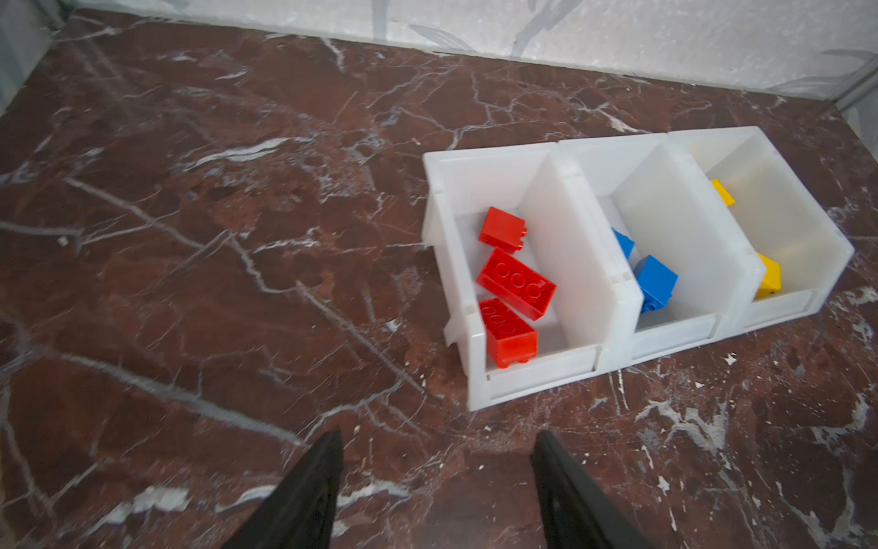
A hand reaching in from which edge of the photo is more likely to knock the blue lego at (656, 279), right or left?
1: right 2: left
1
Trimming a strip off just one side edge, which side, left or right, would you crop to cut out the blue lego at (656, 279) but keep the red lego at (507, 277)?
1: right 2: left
1
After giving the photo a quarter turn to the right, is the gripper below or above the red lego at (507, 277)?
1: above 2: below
1
